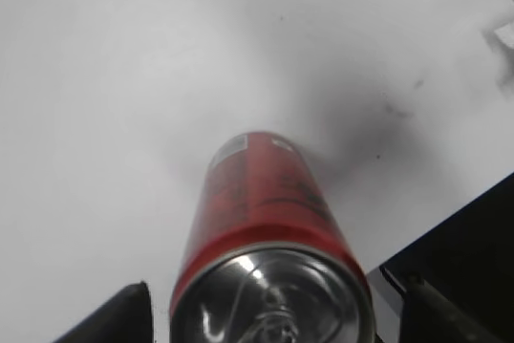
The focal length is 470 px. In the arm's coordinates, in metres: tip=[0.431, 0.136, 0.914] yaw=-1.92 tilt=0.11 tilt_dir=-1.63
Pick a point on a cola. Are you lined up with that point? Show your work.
Cola: at (266, 267)
Spot straight below the gripper: (276, 318)
Offset right in the picture ~ -0.003 m
Offset up in the picture ~ 0.014 m
Picture right, in the arm's axes = (cos(yaw), sin(yaw)) = (cos(-1.92), sin(-1.92)) = (-0.342, -0.940)
Picture up, in the arm's axes = (-sin(yaw), cos(yaw)) = (0.940, -0.342)
Move = offset right * picture right + offset up * picture up = -0.003 * (-0.342, -0.940) + 0.014 * (0.940, -0.342) = (0.014, -0.002) m
New position = tip + move = (0.431, 0.136) + (0.014, -0.002) = (0.445, 0.134) m
Length of the move = sqrt(0.014**2 + (-0.002)**2) = 0.014 m
Lined up (within 0.02 m)? 0.014 < 0.02, so yes
